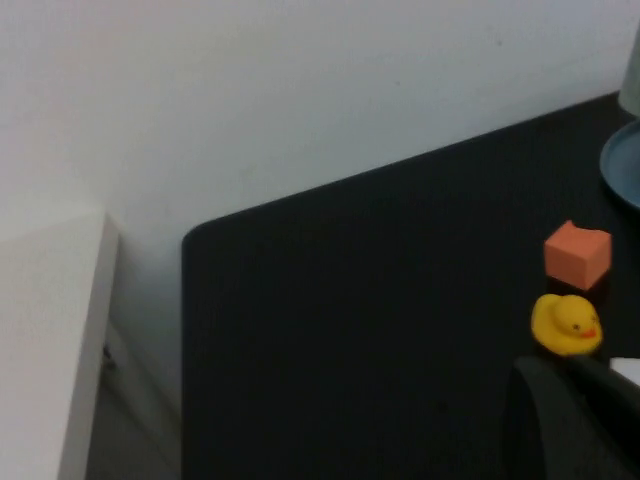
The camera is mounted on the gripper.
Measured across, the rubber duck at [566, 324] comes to 5.3 cm.
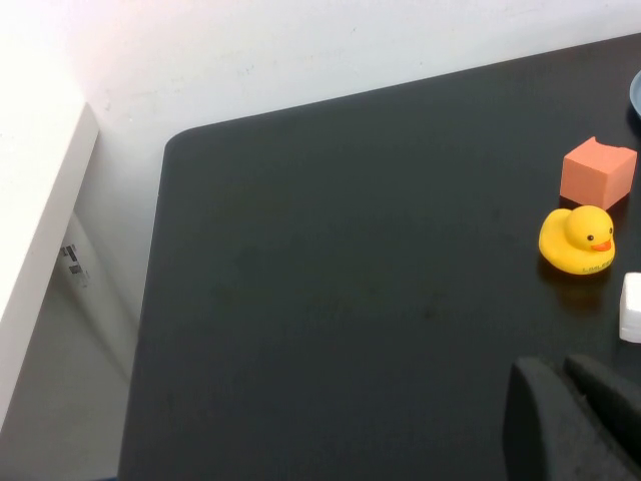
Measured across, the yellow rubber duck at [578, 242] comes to 5.1 cm.
